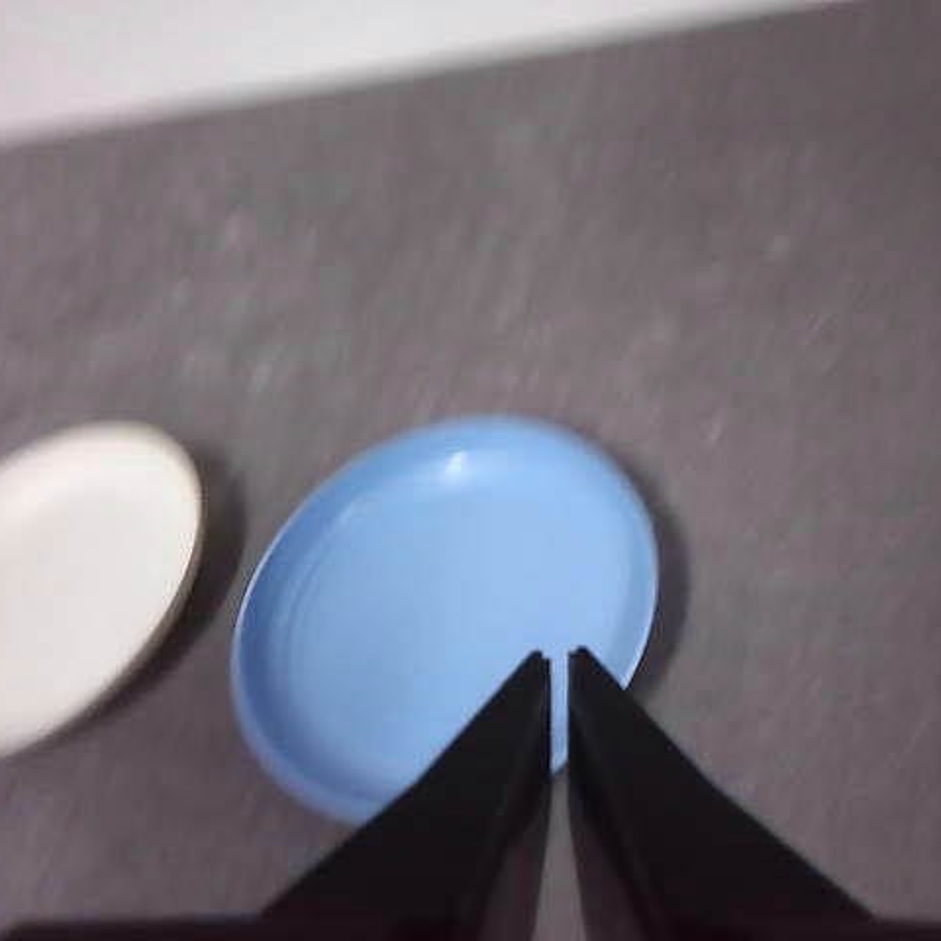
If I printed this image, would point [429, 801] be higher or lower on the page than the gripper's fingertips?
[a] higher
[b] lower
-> b
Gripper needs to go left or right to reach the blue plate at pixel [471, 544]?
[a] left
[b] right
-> a
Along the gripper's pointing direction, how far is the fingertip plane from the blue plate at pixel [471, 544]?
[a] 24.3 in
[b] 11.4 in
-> b
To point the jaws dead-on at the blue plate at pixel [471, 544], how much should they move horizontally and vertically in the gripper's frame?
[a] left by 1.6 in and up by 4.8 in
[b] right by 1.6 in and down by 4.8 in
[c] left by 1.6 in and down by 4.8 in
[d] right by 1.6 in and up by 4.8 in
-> c
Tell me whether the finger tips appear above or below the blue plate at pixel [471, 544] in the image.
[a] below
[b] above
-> a
